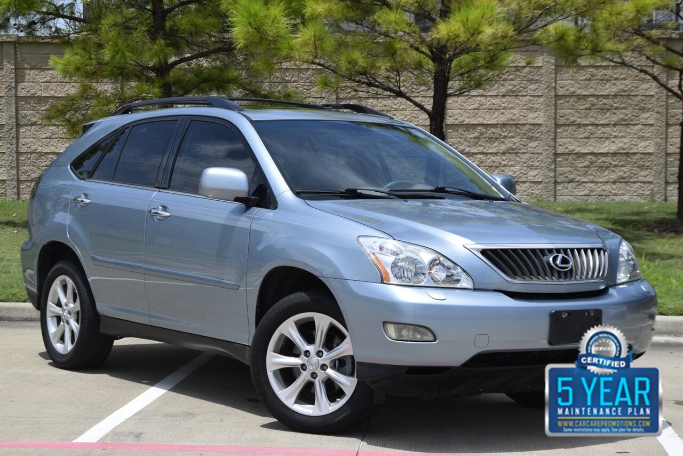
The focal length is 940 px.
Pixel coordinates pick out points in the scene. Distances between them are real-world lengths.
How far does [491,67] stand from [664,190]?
21.9 feet

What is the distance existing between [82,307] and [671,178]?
1357 centimetres

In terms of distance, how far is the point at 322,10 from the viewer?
11523 mm

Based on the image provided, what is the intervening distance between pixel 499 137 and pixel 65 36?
782 centimetres

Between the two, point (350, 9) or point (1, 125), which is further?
point (1, 125)

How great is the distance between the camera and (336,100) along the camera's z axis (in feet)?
58.2

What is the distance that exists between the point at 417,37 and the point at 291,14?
6.47 ft

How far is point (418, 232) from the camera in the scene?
4574 mm

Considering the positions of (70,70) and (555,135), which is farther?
(555,135)

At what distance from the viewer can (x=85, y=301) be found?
636 centimetres

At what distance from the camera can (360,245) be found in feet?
15.0

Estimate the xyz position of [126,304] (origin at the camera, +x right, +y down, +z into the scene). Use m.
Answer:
(-1.38, 0.49, 6.07)

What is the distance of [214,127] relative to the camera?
19.2ft

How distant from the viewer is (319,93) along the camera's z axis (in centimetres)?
1747

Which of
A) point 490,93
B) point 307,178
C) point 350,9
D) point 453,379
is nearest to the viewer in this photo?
point 453,379

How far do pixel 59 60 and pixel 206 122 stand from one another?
8568mm

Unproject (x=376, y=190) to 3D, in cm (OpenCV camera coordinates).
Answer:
(20, -21, 538)

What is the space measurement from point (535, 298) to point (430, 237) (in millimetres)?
584

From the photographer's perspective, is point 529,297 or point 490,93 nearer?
point 529,297

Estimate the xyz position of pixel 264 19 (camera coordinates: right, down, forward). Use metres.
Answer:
(-0.93, -2.51, 11.34)

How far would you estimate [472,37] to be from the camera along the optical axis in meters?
10.8

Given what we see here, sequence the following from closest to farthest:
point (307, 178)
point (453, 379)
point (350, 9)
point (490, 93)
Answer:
point (453, 379), point (307, 178), point (350, 9), point (490, 93)

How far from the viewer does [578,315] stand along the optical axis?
14.9ft
